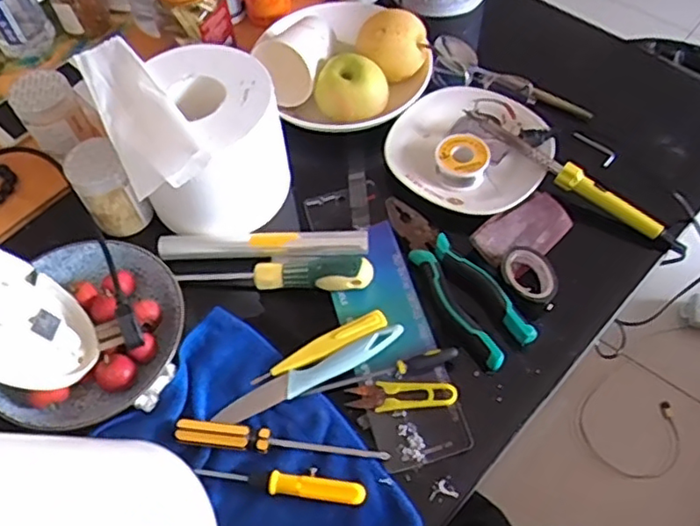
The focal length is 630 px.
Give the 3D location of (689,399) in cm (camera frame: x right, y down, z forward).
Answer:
(50.4, 20.3, 92.7)

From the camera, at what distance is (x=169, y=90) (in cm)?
56.4

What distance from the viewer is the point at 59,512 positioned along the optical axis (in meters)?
0.283

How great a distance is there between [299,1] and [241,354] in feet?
1.533

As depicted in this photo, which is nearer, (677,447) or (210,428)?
(210,428)

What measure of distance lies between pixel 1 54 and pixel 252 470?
0.585 m

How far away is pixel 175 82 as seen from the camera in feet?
1.866

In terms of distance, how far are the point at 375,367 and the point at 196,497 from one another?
23.4 cm

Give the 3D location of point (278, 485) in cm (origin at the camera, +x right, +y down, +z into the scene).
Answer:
(-5.5, 17.3, 48.4)

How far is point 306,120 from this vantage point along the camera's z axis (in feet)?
2.198

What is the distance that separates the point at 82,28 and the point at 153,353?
16.93 inches

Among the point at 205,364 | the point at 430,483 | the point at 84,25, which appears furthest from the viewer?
the point at 84,25

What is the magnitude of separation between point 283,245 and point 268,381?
0.131m

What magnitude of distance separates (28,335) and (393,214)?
337 mm

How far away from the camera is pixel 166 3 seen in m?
0.673

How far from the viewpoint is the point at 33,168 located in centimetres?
66.9

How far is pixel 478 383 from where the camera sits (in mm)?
532

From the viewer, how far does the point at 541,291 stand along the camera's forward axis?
0.577 meters

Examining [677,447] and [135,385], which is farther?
[677,447]

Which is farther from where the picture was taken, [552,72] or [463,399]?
[552,72]

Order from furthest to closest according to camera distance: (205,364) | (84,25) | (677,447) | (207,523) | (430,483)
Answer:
1. (677,447)
2. (84,25)
3. (205,364)
4. (430,483)
5. (207,523)

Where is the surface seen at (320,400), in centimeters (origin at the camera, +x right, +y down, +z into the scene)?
(-2.5, 11.6, 52.8)

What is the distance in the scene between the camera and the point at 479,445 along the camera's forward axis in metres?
0.503
